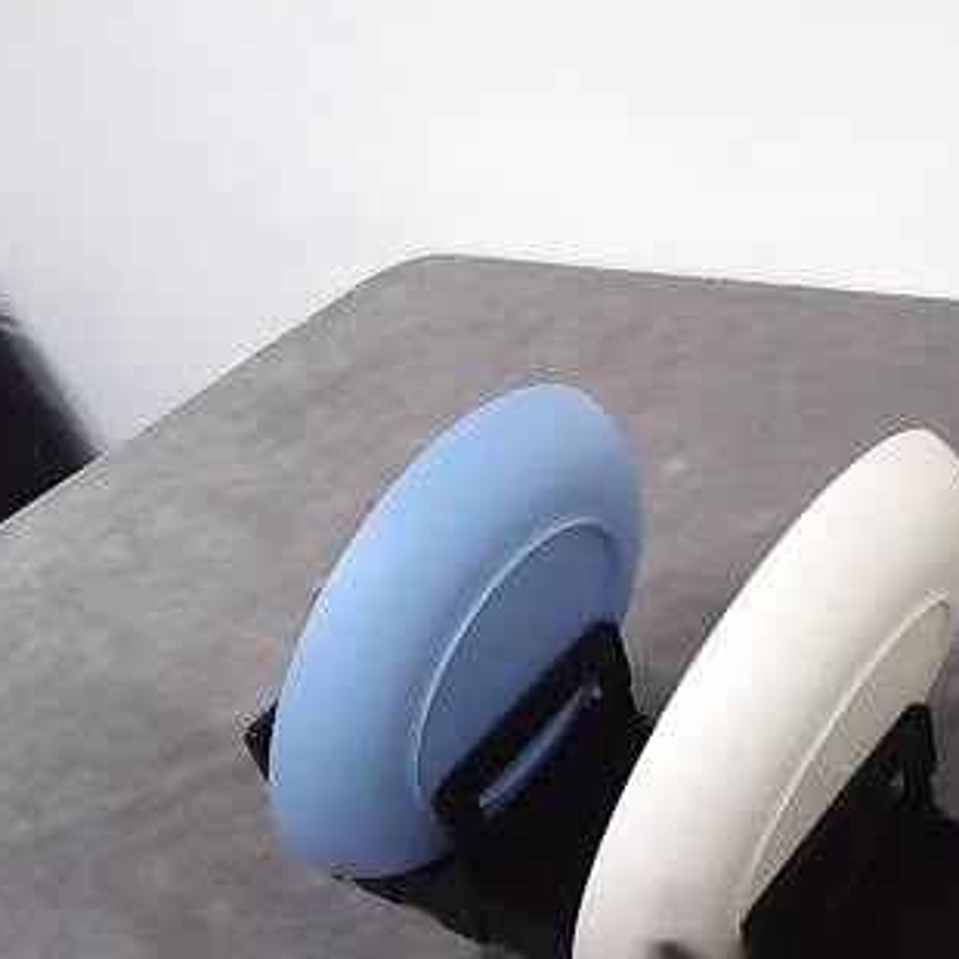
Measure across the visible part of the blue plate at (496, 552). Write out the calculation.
True size ≈ 18.5 cm
Opposite edges: (288, 839), (608, 418)
Apparent size = √((608 − 288)² + (839 − 418)²) = 529 px
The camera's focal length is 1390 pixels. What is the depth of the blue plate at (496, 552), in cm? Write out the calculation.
Depth = focal length × true size ÷ apparent size = 1390 × 18.5 ÷ 529 = 48.6 cm
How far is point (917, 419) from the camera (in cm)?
74.1
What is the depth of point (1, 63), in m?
1.361
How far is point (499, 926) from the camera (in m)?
0.525
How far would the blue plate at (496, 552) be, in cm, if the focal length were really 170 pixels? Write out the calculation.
Depth = focal length × true size ÷ apparent size = 170 × 18.5 ÷ 529 = 5.9 cm
